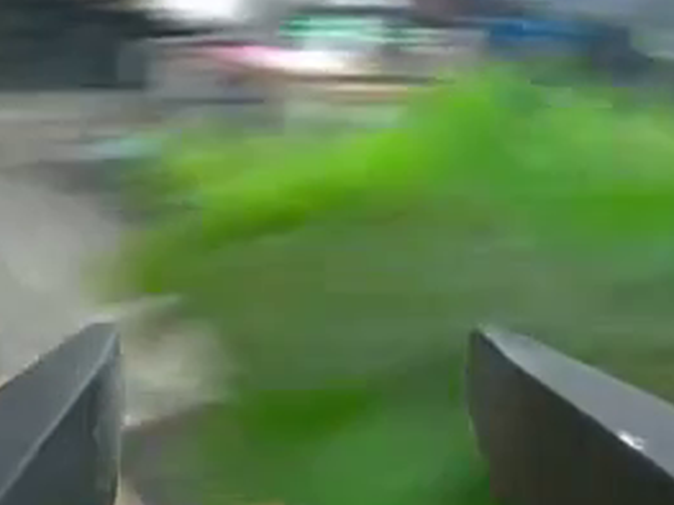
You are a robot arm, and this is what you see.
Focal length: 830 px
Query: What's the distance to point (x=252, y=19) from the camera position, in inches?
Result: 167.2 inches
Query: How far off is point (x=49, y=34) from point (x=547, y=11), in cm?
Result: 288.3 centimetres
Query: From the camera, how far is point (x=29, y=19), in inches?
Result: 185.4 inches
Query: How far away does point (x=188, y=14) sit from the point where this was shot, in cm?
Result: 440.0 centimetres
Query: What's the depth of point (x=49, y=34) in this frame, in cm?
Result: 479.7 centimetres
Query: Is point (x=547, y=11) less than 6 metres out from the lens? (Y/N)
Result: Y
